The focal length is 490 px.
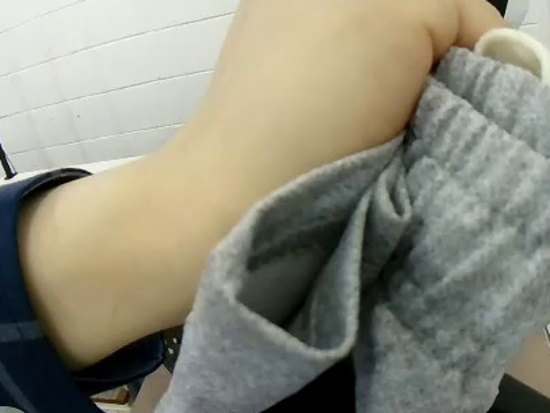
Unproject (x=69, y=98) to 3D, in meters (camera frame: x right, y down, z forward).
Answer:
(-0.840, -0.422, 1.839)

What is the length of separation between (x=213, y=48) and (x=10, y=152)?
1135 millimetres

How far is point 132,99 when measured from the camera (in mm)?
1785

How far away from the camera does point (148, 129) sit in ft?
5.999

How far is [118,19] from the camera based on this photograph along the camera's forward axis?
164.9cm

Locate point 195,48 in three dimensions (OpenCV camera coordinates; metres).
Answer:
(-0.287, -0.552, 1.650)

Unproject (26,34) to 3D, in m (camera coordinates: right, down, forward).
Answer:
(-1.030, -0.672, 1.738)

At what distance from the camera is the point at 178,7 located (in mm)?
1592

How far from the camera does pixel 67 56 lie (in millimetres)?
1754

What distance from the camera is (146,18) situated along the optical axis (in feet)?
5.341

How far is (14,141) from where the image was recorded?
2004mm

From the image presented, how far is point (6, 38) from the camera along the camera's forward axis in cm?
176.2

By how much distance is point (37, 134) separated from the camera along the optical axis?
1959 millimetres
